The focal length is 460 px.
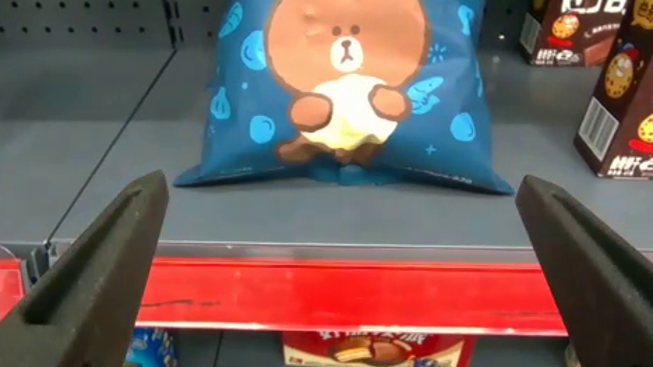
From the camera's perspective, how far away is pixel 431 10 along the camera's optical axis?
0.245 m

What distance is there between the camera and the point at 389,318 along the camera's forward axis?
24.6 centimetres

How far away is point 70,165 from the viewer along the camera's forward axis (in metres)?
0.302

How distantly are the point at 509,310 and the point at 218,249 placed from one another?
0.524 ft

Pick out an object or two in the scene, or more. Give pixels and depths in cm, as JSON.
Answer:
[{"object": "blue bear bag", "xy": [343, 64], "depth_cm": 24.1}]

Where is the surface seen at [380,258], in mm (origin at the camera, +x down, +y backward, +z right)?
(41, -244, 29)

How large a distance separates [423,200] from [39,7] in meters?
0.421

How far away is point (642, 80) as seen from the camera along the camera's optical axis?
0.852 ft

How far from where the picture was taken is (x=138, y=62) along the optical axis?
16.95 inches

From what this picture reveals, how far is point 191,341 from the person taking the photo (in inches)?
25.60

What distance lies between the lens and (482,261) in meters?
0.243

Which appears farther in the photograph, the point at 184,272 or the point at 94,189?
the point at 94,189

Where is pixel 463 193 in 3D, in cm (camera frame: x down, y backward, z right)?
(0.6, -27.9, 8.3)

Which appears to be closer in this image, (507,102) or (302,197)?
(302,197)

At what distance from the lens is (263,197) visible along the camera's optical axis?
0.899 feet

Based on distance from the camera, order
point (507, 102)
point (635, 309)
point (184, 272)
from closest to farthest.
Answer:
point (635, 309) → point (184, 272) → point (507, 102)

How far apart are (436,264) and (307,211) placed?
0.253 feet

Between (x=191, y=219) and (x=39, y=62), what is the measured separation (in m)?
0.297
